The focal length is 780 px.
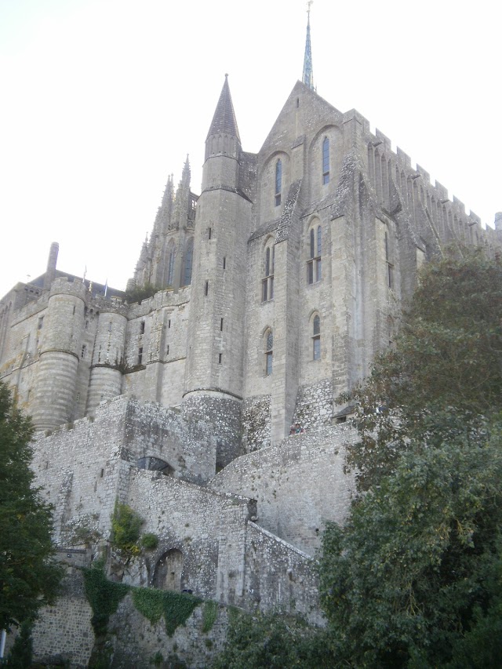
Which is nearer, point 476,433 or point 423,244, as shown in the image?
point 476,433

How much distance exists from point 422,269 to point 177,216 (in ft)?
119

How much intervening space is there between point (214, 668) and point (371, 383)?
34.1 feet

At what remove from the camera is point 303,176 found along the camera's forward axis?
44250 millimetres

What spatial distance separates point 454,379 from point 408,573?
28.0 ft

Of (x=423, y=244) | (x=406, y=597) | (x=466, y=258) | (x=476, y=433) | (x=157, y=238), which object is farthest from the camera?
(x=157, y=238)

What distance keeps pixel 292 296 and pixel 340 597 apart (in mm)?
24956

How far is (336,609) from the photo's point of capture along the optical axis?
17328 millimetres

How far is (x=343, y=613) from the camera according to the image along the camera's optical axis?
676 inches

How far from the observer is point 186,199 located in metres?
62.3

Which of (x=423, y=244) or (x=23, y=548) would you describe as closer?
(x=23, y=548)

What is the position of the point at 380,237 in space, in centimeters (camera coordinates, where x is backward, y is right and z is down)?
(-4056, 675, -506)

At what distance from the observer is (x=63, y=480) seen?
109 ft

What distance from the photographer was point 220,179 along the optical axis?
4550 cm

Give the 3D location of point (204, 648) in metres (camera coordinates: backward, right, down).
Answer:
(-21.97, -1.32, 8.84)

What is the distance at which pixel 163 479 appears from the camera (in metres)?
29.4

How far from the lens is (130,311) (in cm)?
5019

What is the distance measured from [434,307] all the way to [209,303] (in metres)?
18.2

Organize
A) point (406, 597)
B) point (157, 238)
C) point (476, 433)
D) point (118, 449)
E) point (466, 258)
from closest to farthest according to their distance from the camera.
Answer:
point (406, 597) → point (476, 433) → point (466, 258) → point (118, 449) → point (157, 238)

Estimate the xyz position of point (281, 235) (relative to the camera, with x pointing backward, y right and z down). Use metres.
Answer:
(-42.12, 1.63, -5.34)

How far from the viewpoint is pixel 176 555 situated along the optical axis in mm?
27312

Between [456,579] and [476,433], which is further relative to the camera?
[476,433]

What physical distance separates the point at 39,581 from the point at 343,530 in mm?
9024
